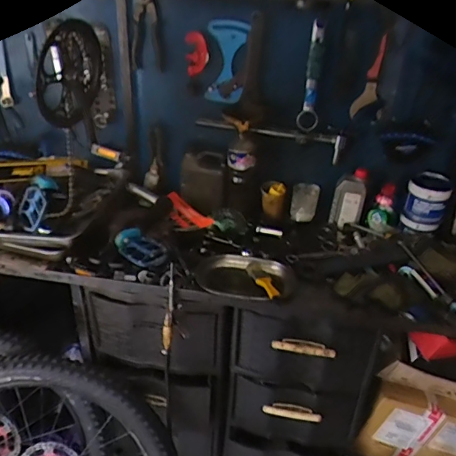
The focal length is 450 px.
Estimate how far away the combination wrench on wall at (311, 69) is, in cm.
111.2
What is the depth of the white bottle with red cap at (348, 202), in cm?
123.5
